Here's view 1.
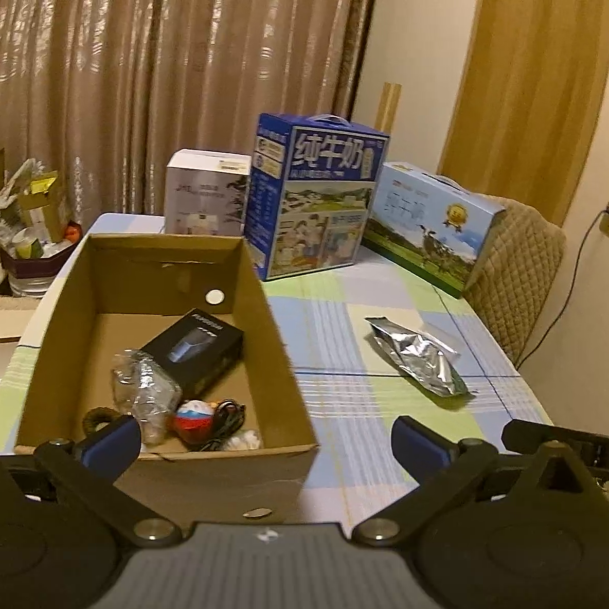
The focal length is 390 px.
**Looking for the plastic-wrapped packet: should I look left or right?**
Left

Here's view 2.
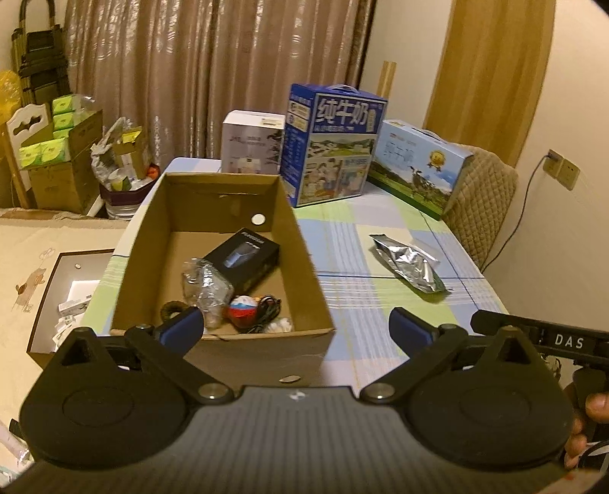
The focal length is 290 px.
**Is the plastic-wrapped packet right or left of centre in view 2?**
Left

